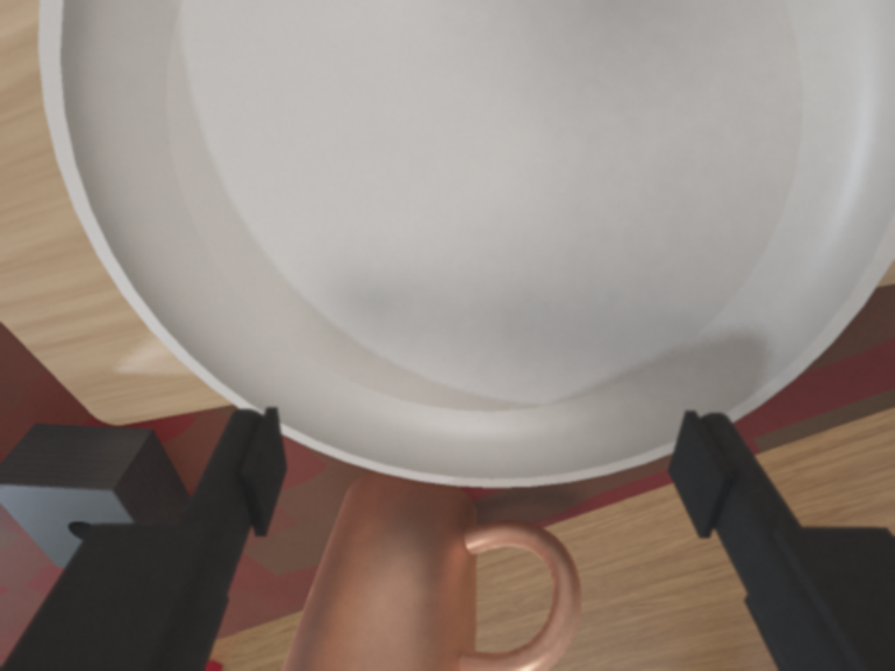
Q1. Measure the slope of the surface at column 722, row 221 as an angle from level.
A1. approximately 0 deg

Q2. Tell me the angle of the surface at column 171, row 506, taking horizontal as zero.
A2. approximately 90 deg

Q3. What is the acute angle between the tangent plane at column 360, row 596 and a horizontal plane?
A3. approximately 87 deg

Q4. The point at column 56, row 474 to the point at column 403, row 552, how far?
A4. approximately 6 inches

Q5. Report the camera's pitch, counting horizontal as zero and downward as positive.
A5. approximately 51 deg

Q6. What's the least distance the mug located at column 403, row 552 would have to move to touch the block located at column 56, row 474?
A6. approximately 3 inches

